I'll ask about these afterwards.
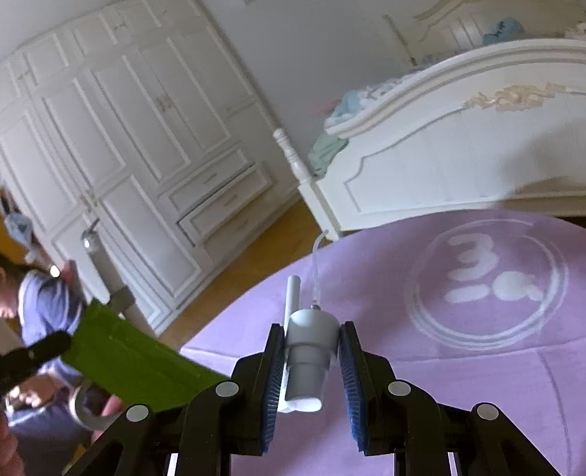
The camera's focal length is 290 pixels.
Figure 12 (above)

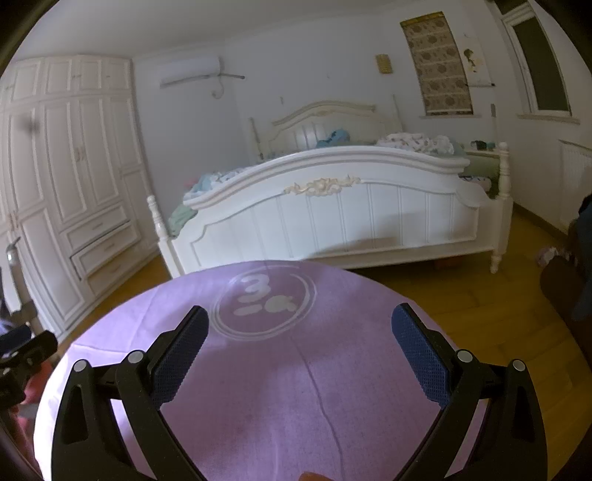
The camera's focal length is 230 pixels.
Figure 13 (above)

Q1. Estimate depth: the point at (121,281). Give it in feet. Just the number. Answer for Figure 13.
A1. 5.9

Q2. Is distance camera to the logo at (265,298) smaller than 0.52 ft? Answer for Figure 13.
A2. no

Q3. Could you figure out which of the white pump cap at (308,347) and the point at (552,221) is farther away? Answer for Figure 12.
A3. point at (552,221)

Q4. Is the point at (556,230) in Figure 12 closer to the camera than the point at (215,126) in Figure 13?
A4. yes

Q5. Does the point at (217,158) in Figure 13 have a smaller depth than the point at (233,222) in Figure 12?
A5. no

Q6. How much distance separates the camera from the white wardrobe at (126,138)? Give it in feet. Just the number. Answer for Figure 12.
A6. 6.0

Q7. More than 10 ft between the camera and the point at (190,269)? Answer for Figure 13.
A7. no

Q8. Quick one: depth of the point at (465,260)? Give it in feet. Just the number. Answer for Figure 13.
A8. 3.7

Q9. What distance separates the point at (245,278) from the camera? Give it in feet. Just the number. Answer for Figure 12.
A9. 6.3

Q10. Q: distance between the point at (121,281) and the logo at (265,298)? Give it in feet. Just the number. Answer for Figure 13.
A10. 7.5

